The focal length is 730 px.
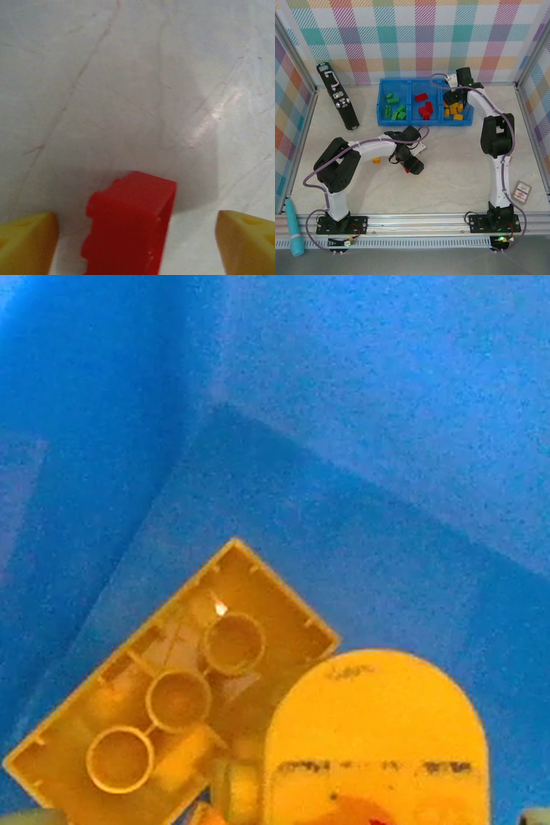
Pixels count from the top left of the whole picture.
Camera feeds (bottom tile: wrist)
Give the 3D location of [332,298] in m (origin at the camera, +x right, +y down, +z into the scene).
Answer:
(0.010, -0.042, 0.123)

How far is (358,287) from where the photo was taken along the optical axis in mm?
118

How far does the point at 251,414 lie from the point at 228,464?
0.52 inches

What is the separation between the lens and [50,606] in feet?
0.439

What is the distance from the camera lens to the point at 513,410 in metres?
0.127

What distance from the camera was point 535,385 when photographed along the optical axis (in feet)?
0.390

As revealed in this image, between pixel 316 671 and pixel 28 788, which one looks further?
pixel 28 788

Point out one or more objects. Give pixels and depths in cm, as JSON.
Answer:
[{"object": "upturned yellow-orange brick", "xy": [170, 700], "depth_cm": 14.8}]

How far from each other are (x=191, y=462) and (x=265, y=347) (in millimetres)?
39

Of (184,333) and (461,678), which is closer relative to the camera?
(184,333)

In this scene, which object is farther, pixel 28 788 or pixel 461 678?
pixel 461 678

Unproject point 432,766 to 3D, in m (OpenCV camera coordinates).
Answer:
(0.025, 0.035, 0.116)

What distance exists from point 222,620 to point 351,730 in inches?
1.76

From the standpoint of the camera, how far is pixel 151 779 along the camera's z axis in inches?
5.70

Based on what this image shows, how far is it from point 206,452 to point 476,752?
0.313 ft

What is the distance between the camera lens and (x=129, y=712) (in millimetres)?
147

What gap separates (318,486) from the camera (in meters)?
0.181

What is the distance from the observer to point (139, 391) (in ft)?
0.388
